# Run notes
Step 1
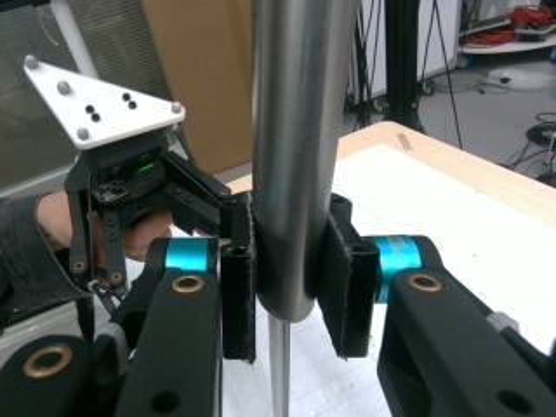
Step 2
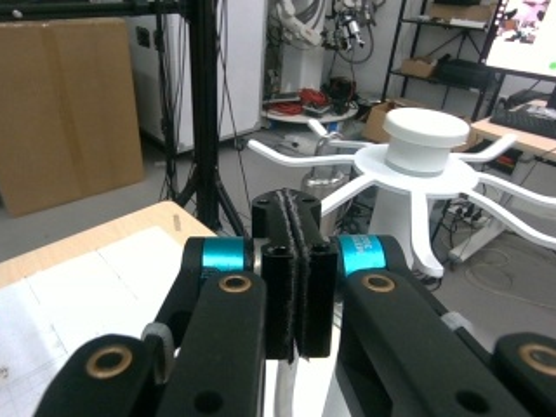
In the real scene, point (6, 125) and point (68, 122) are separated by 27 cm, point to point.
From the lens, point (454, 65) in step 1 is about 259 cm away.
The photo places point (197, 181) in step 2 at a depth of 165 cm.
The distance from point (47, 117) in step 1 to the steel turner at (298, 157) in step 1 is 256 cm.
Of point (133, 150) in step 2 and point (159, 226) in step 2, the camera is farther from point (133, 150) in step 2.
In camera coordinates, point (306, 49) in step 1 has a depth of 7 cm.
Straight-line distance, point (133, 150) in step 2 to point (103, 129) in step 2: 21 cm.
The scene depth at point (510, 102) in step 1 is 215 cm.
